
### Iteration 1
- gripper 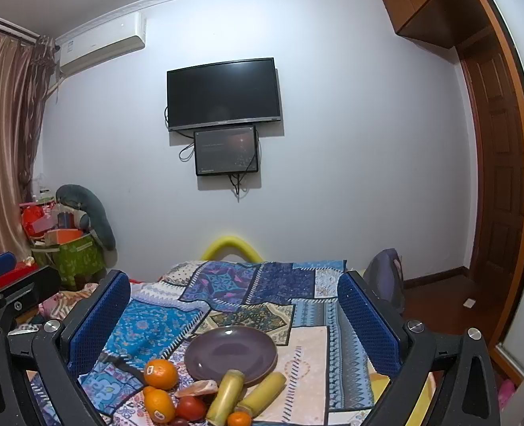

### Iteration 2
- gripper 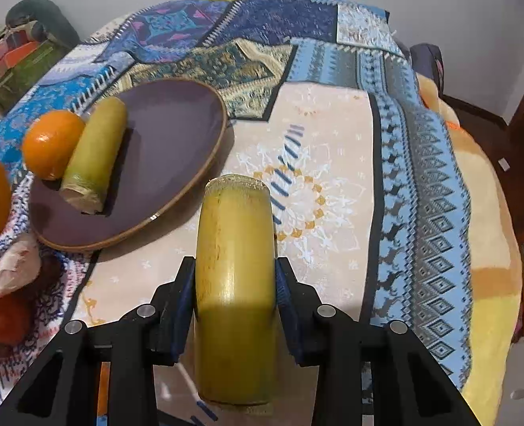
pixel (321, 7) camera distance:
0.32 m
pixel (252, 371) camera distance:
0.08 m
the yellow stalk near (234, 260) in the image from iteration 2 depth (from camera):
0.10 m
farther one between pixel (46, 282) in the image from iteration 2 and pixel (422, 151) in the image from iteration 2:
pixel (422, 151) in the image from iteration 2
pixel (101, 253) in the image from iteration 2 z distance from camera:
0.14 m
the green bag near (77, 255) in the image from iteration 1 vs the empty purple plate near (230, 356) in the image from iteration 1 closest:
the empty purple plate
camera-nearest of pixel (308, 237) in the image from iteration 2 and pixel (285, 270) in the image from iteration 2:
pixel (285, 270) in the image from iteration 2
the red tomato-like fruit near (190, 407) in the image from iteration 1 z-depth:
0.29 m
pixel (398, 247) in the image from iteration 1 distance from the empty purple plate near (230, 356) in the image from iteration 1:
1.60 m
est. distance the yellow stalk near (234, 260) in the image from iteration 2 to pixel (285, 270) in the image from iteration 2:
0.02 m
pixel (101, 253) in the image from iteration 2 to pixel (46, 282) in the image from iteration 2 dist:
0.06 m
